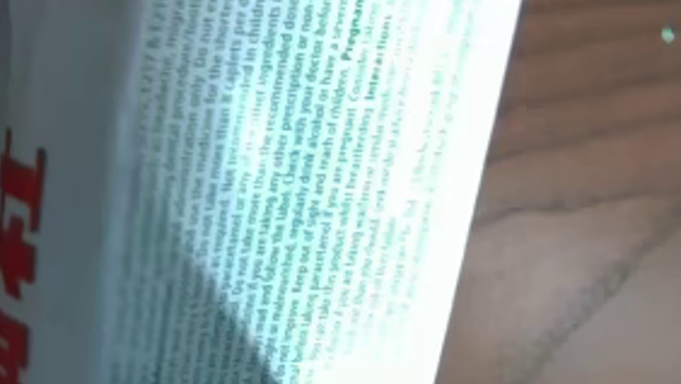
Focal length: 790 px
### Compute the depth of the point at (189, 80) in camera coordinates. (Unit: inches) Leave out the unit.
2.7

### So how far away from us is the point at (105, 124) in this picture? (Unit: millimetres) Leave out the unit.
66

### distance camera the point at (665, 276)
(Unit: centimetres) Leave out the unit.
19.0

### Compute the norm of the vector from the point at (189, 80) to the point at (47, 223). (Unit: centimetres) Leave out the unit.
1.9

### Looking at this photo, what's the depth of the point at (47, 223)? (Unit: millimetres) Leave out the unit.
70

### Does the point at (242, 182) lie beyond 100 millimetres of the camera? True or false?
false

